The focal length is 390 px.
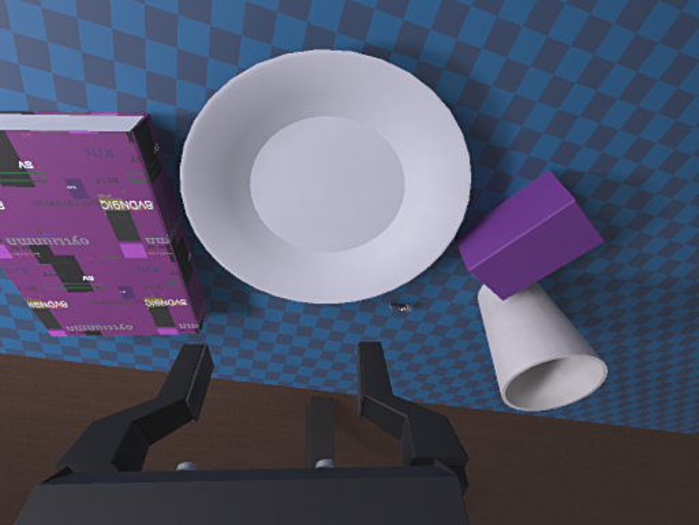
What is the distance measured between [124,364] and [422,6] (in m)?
0.457

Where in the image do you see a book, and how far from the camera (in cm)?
(94, 226), 28.4 cm

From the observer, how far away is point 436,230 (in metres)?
0.321

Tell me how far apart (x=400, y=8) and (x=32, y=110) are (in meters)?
0.249

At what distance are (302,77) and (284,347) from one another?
29.7cm

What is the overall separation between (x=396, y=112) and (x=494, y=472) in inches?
105.66

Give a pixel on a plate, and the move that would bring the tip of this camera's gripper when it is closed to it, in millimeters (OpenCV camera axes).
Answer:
[325,177], offset (6, -100, 155)

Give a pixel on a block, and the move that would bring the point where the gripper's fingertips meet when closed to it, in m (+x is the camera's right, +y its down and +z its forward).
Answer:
(527,237), offset (0.160, -0.053, 0.152)

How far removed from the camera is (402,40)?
24.4 cm

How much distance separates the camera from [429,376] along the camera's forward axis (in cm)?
49.8

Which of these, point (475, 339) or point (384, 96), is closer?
point (384, 96)

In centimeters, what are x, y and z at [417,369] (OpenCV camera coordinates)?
(8.5, 13.4, 48.7)

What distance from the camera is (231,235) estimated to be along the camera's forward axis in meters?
0.318

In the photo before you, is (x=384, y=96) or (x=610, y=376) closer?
(x=384, y=96)

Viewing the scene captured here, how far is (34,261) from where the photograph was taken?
0.991ft

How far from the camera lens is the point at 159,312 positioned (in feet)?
1.137

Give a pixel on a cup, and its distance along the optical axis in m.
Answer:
(534, 341), 0.312 m

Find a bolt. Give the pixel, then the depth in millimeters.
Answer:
(402,306), 398 millimeters

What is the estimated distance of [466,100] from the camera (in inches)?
10.68

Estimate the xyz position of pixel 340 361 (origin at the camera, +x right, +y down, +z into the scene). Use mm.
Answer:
(-11, 119, 466)

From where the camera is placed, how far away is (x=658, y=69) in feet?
0.868

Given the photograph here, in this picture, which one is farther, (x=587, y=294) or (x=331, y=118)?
(x=587, y=294)
